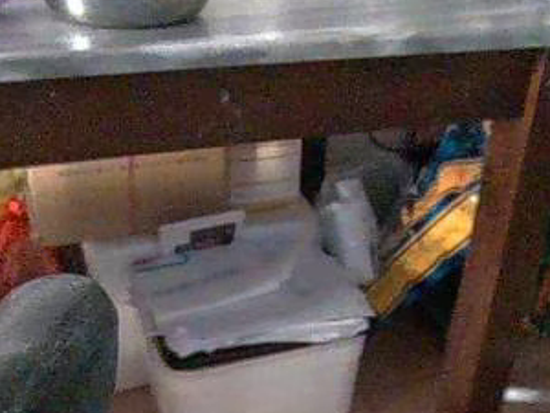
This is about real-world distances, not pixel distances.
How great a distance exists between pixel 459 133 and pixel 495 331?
1.356ft

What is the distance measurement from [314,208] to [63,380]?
1.205 meters

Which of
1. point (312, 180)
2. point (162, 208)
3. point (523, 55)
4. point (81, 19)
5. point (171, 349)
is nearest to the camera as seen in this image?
point (81, 19)

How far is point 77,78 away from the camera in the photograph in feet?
1.892

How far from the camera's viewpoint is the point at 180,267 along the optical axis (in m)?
1.145

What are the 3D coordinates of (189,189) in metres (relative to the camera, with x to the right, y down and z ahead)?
(-0.131, -0.024, 1.171)

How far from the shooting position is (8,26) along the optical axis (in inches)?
24.37

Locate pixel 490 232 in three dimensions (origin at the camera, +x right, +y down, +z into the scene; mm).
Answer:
(250, 30, 849)

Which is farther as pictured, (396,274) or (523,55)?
(396,274)

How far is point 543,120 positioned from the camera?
764 millimetres

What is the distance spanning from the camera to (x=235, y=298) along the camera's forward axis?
107.5cm

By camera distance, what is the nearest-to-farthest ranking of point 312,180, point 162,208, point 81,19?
1. point 81,19
2. point 162,208
3. point 312,180

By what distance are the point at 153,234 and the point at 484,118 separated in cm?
59.9

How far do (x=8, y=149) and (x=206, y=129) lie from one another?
0.158 metres

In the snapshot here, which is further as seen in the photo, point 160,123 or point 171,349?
point 171,349

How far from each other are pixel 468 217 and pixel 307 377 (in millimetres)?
342

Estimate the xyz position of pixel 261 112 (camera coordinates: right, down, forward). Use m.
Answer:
(-0.011, -0.079, 0.647)

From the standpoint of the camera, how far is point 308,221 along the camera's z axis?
49.31 inches

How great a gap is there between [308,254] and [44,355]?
1.126 meters

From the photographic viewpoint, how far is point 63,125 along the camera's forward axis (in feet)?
1.947

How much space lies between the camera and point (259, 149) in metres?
1.223

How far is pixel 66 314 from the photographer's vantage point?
8.8 centimetres

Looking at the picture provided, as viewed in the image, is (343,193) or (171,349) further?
(343,193)
